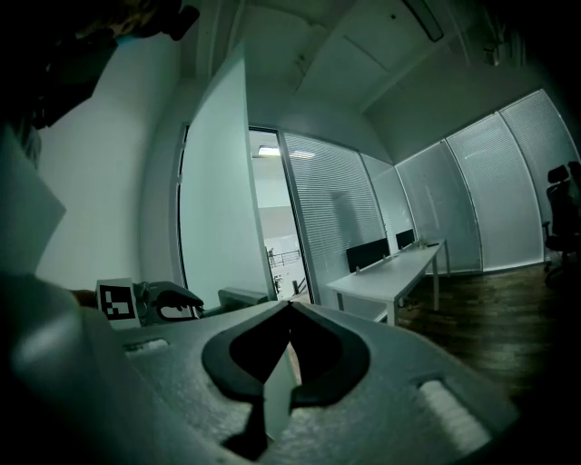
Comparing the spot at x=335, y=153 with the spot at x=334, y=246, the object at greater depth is the spot at x=335, y=153.
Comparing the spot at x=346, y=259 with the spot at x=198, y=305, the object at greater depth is the spot at x=346, y=259.
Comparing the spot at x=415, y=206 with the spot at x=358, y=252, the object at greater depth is the spot at x=415, y=206.
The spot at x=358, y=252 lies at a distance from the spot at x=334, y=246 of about 0.9 feet.
